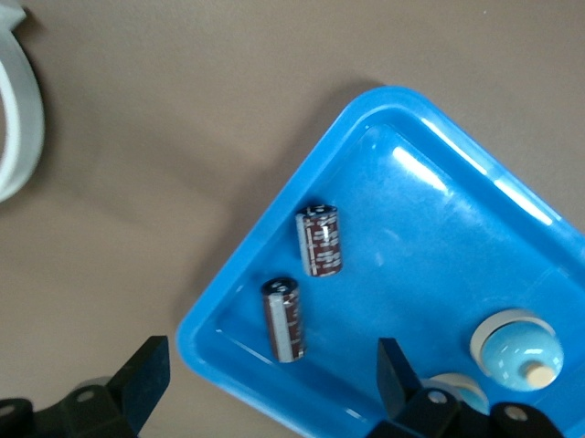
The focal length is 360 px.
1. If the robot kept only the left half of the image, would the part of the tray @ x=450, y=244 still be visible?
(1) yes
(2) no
2
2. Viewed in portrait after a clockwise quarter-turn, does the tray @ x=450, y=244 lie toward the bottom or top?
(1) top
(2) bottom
2
